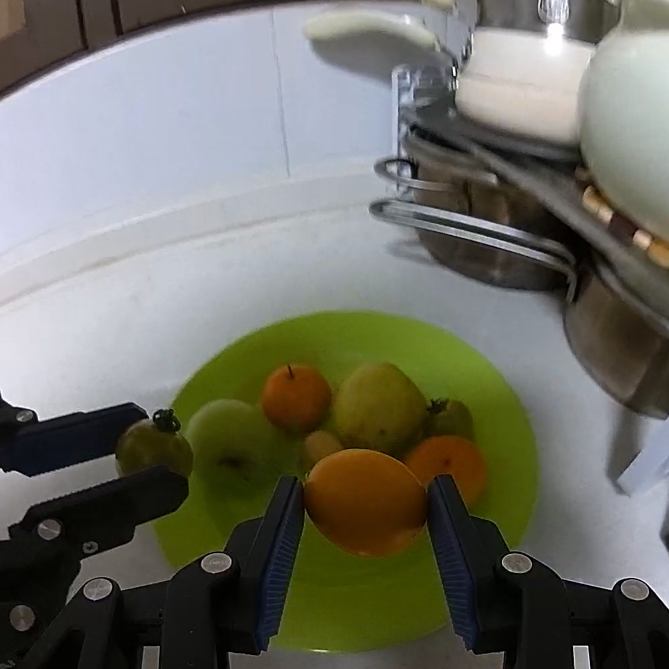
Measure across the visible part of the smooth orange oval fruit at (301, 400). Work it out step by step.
True size: about 3.9 cm
Edge pixels: (267, 380), (326, 415)
Apparent size = sqrt((326 - 267)^2 + (415 - 380)^2) = 69 px
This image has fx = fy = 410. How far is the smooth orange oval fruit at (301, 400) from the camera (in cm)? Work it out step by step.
Depth = focal length * true size / apparent size = 410 * 3.9 / 69 = 23.2 cm
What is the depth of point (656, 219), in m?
0.147
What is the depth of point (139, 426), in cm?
12.6
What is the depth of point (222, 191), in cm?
40.9
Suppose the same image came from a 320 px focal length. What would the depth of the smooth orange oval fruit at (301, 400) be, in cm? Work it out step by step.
Depth = focal length * true size / apparent size = 320 * 3.9 / 69 = 18.1 cm
